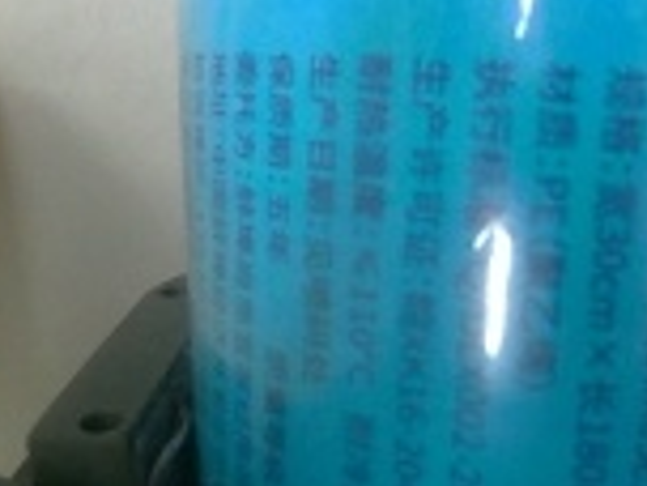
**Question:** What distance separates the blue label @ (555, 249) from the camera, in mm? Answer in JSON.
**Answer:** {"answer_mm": 53}

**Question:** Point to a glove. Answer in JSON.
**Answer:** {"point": null}

